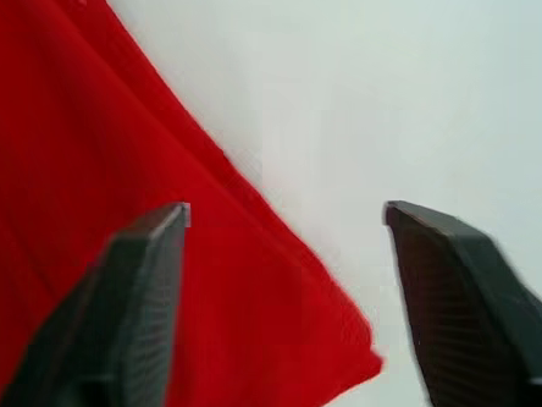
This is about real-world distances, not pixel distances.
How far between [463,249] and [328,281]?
7.8cm

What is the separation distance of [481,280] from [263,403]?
9.0 centimetres

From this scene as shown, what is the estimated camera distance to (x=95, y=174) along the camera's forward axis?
15.2 centimetres

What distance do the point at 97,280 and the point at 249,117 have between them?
99 mm

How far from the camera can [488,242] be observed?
75 mm

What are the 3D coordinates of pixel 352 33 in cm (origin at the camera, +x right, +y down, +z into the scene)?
(2.9, -6.0, 16.6)

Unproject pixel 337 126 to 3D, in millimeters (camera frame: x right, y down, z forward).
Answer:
(22, -26, 160)

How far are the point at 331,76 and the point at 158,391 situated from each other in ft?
0.392

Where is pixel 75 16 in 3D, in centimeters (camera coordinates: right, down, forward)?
(-6.6, -6.3, 15.4)

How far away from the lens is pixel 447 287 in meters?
0.075

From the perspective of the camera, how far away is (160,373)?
79 mm

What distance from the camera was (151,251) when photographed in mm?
75

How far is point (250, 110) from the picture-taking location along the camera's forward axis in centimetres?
15.8

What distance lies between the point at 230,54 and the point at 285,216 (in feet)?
0.192

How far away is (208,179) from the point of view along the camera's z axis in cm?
15.3

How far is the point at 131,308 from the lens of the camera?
0.212 feet

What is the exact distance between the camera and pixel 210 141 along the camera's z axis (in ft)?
0.507

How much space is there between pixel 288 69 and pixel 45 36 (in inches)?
3.19
